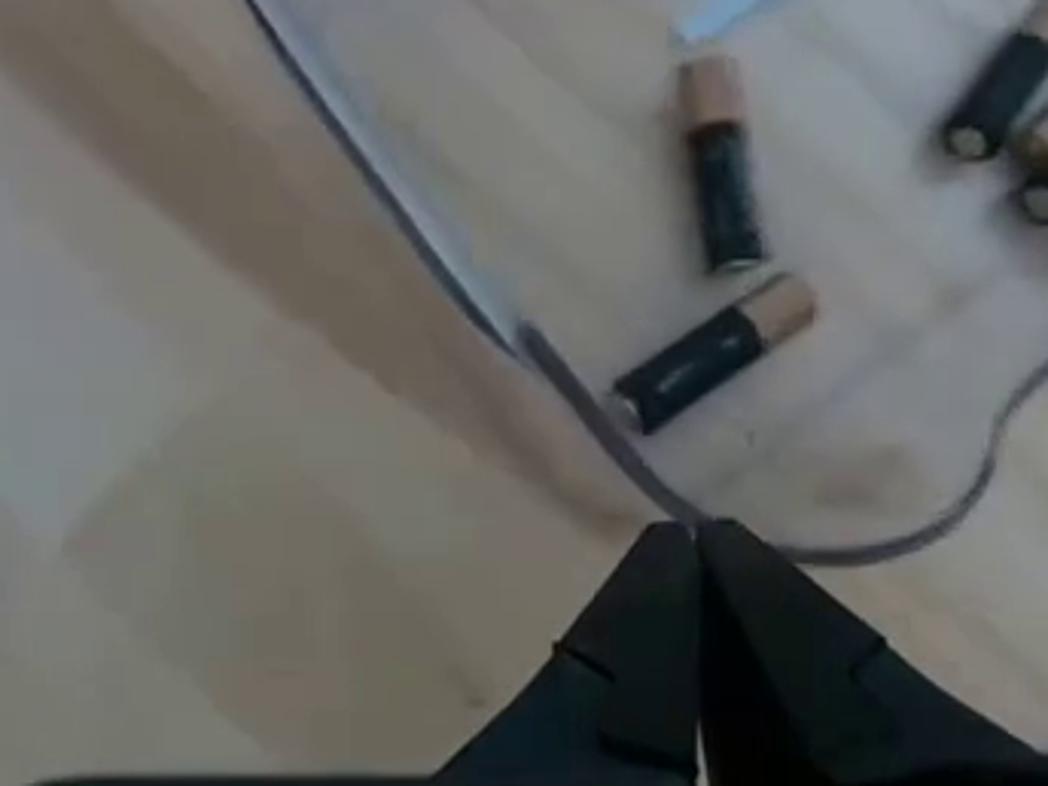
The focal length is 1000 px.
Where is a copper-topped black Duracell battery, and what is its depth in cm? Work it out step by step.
Location: (775, 315)
Endpoints: (622, 416), (812, 289)
Apparent size = √((812 − 622)² + (416 − 289)²) = 229 px
Physical size ≈ 5.4 cm
Distance from the camera = focal length × physical size / apparent size = 1000 × 5.4 / 229 = 23.6 cm
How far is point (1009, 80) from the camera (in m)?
0.25
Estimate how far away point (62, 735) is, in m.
0.19
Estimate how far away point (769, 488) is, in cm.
22.3
